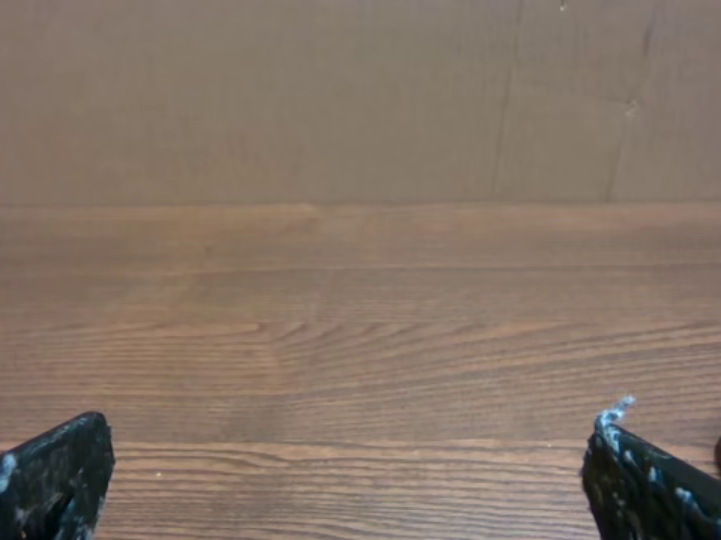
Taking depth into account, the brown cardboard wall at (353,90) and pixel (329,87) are 3 centimeters apart.
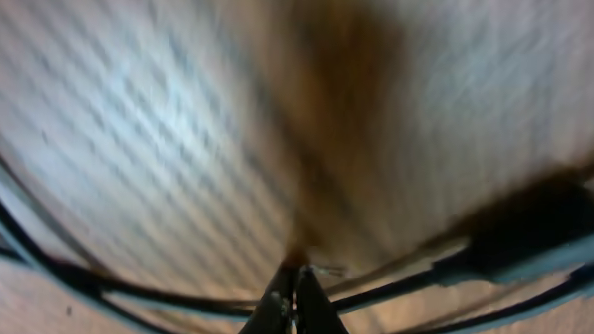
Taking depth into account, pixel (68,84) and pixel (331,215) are 6 centimeters apart.
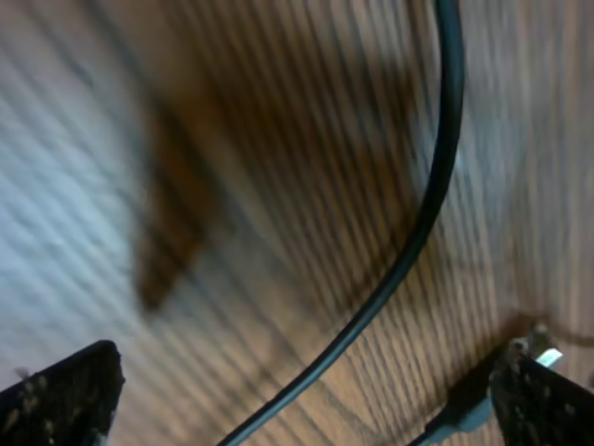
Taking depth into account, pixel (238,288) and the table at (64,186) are 5 centimeters apart.
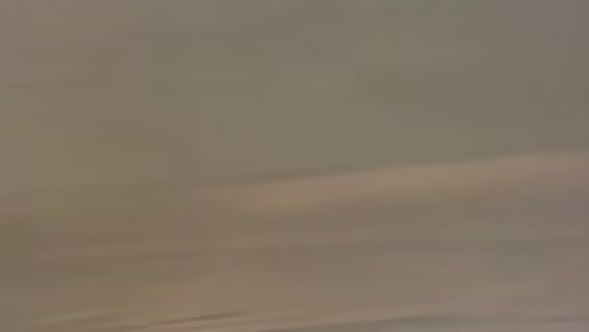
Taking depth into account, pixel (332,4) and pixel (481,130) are 20 centimeters apart.
